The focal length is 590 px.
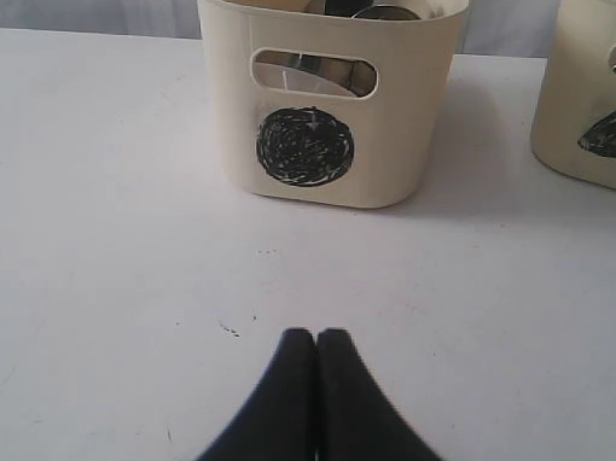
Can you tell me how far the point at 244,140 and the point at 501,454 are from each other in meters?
0.25

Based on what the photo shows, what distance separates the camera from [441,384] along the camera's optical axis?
31.1 centimetres

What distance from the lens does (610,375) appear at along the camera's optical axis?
32.2 centimetres

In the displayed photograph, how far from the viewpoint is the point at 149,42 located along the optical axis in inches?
26.93

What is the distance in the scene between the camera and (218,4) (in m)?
0.35

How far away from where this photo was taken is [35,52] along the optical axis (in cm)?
65.1

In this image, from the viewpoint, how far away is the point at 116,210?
42.4 cm

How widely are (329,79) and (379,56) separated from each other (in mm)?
49

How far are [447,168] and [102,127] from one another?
0.30 m

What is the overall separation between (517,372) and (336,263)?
0.13 metres

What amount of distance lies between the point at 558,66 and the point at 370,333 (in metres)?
0.25

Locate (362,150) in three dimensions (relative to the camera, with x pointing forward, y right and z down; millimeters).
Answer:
(396, 37, -54)

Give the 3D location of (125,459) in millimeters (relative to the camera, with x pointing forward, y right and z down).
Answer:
(271, -82, 102)

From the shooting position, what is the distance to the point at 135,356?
0.32 meters

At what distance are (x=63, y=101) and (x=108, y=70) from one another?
0.08 metres

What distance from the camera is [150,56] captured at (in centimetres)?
65.5

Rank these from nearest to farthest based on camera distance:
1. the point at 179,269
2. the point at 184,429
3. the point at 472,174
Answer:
the point at 184,429 → the point at 179,269 → the point at 472,174

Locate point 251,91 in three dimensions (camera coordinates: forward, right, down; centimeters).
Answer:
(38.3, -3.6, -9.0)

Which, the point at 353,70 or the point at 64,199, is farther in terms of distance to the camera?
the point at 64,199

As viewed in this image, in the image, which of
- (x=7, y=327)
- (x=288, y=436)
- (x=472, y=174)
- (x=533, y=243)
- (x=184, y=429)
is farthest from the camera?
(x=472, y=174)

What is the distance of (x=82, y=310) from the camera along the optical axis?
0.34 m

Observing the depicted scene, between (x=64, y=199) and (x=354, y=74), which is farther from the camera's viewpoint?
(x=64, y=199)

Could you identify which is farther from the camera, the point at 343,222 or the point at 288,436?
the point at 343,222
